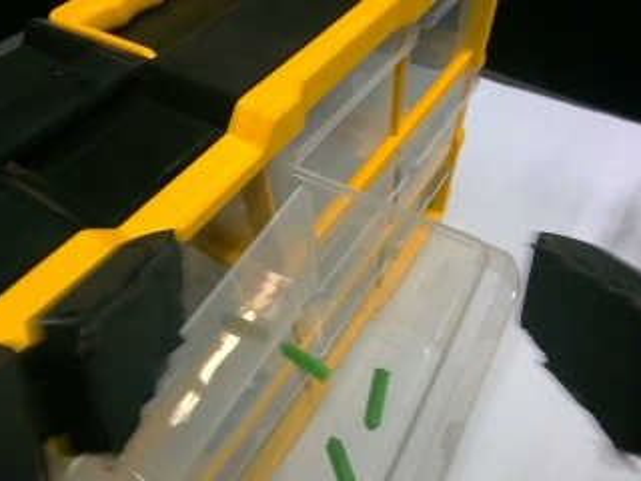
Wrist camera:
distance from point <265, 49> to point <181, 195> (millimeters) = 76
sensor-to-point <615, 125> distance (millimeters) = 599
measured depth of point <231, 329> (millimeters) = 149
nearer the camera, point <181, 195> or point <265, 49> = point <181, 195>
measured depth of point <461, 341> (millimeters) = 122
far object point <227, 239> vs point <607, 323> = point <227, 239>
